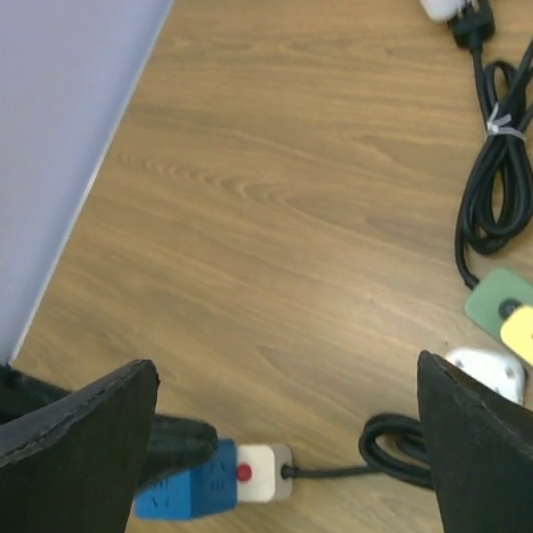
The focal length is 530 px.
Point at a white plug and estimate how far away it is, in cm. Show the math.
Position in the image: (501, 372)
Edge pixels: (459, 348), (524, 386)
Span in pixels = √((524 - 459)² + (386 - 348)²) = 75 px
Physical span ≈ 5.3 cm
Depth = focal length × physical span / span in pixels = 530 × 5.3 / 75 = 37.5 cm
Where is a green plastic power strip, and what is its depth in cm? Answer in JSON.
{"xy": [501, 288], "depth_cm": 37.5}
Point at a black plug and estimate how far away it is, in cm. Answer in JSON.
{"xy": [471, 28], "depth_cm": 44.0}
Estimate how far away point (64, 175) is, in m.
0.718
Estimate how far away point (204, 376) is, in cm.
52.5
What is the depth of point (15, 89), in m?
0.634
